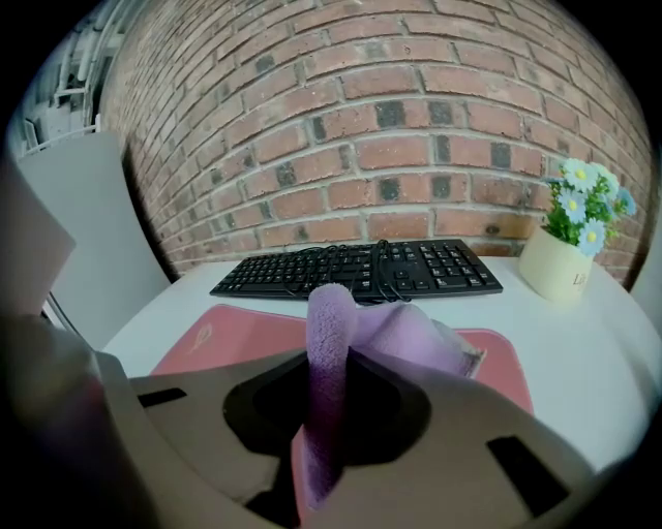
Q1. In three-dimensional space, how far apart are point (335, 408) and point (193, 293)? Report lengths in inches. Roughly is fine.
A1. about 15 in

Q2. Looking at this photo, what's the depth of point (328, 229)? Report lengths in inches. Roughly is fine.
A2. about 12 in

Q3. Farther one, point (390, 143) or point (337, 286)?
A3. point (390, 143)

